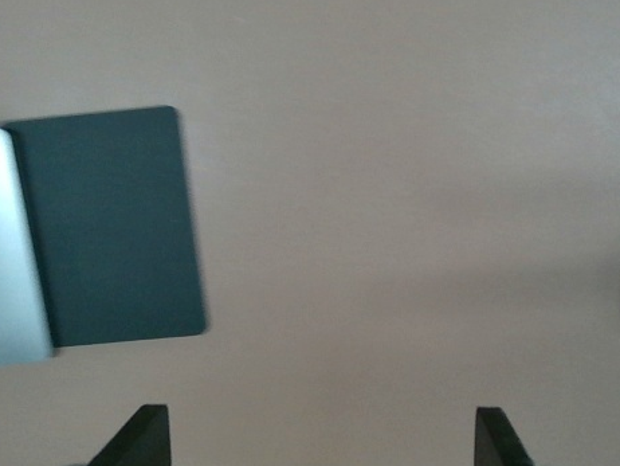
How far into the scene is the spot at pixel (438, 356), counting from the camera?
Roughly 478 millimetres.

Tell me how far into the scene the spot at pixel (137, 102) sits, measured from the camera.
463 millimetres or so.

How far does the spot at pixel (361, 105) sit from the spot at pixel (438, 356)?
About 240 millimetres apart.

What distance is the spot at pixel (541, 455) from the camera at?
The camera is 486 millimetres from the spot at pixel (541, 455).

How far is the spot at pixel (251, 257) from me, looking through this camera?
Approximately 476 millimetres.

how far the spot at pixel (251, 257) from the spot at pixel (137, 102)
Looks like 166 millimetres.

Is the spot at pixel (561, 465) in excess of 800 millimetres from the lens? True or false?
False.

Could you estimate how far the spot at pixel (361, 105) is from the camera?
Looks like 449 millimetres.

